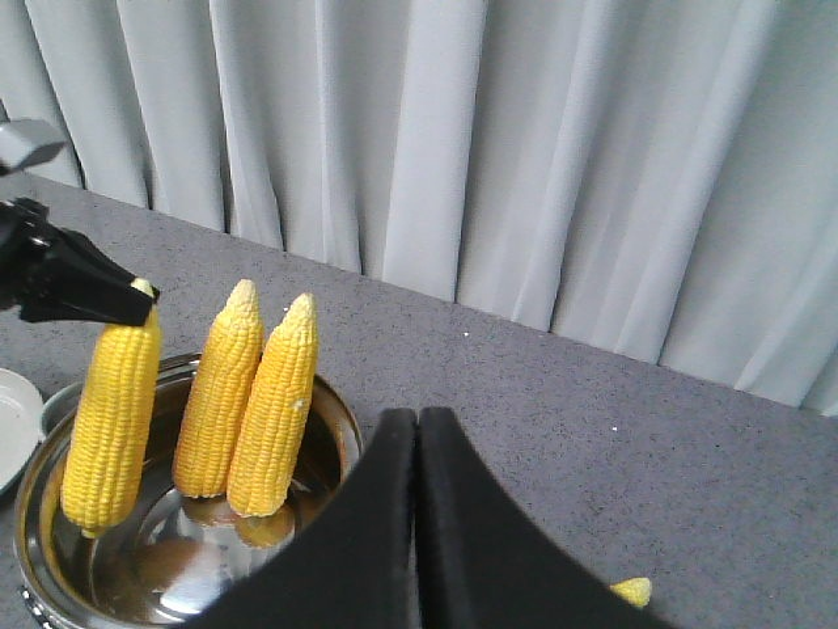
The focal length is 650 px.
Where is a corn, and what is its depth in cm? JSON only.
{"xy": [228, 366], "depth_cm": 49.7}
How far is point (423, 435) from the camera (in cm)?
10.3
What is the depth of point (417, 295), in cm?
83.3
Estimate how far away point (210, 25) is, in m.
0.747
